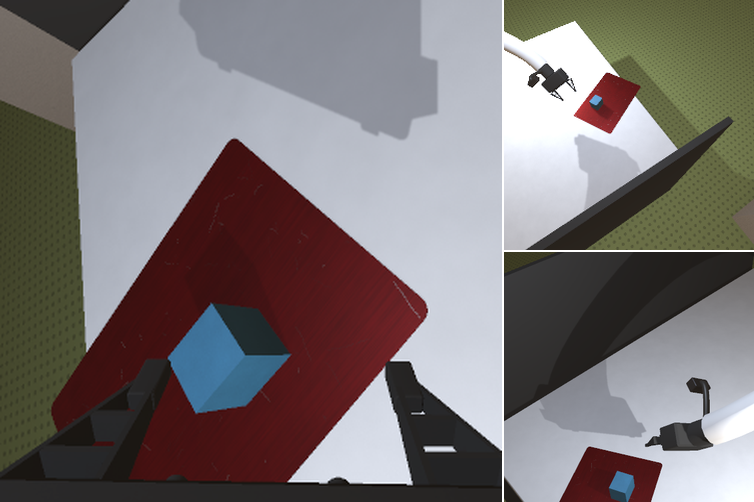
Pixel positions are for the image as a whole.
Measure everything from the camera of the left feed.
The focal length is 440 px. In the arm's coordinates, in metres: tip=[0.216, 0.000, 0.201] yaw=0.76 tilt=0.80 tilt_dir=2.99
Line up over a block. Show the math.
Block: at (227, 357)
Going straight down, the gripper lands at: (401, 360)
Gap right in the picture ≈ -0.094 m
Gap up in the picture ≈ 0.001 m
Picture right, in the arm's axes = (cos(yaw), sin(yaw)) = (cos(0.76), sin(0.76)) = (0.725, 0.689)
Picture up, in the arm's axes = (-sin(yaw), cos(yaw)) = (-0.689, 0.725)
Move = gap right × picture right + gap up × picture up = -0.094 × (0.725, 0.689) + 0.001 × (-0.689, 0.725) = (-0.069, -0.064) m
Goal = tip + move = (0.216, 0.000) + (-0.069, -0.064) = (0.147, -0.064) m
Distance to move = √((-0.069)² + (-0.064)²) = 0.094 m
Lined up already (within 0.02 m)? 0.094 ≥ 0.02, so no
